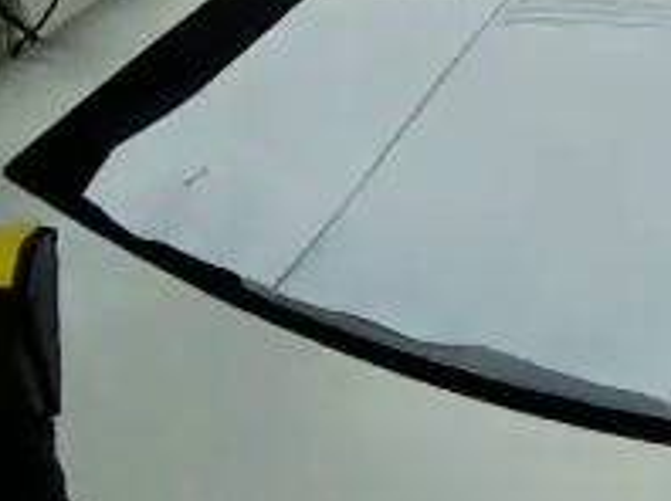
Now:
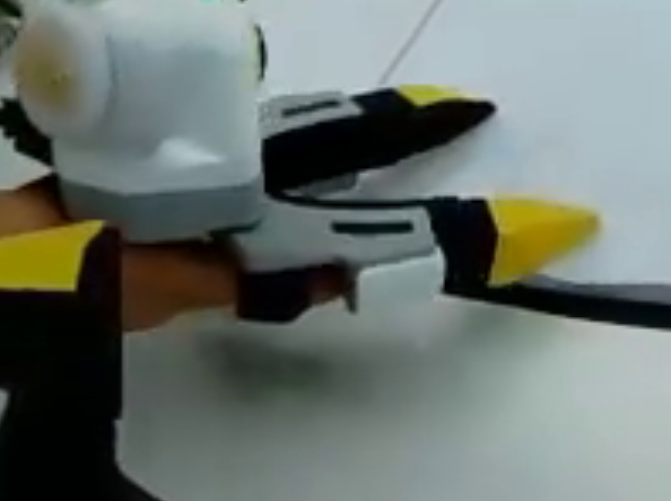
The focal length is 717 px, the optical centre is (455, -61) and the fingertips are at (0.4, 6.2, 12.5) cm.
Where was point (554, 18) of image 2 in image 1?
[558, 106]
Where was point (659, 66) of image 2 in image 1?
[659, 167]
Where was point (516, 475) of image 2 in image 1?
out of view
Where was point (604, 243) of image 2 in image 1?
[586, 348]
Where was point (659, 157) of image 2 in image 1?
[650, 264]
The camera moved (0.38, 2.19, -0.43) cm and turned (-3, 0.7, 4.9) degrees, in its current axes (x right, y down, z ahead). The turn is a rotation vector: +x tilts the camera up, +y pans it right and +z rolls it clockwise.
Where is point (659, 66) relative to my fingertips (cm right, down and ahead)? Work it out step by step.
Match in image 1: (659, 167)
Lens distortion: too large to triangulate
Depth by eye ≈ 31.8 cm
Right of the camera ≈ 9.4 cm
Down from the camera ≈ 5.9 cm
From the fingertips = (right, down, depth) - fingertips = (9.4, 5.9, 31.8) - (0.4, 6.2, 12.5) = (9.0, -0.3, 19.3) cm
Is that point where the fingertips would close? no
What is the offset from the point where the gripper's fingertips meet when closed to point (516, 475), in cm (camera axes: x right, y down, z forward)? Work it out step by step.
Match in image 1: out of view, so can't triangulate
Depth by eye ≈ 18.1 cm
Right of the camera ≈ 2.0 cm
Down from the camera ≈ 17.1 cm
From the fingertips = (right, down, depth) - fingertips = (2.0, 17.1, 18.1) - (0.4, 6.2, 12.5) = (1.6, 10.9, 5.6) cm
Is that point where the fingertips would close? no
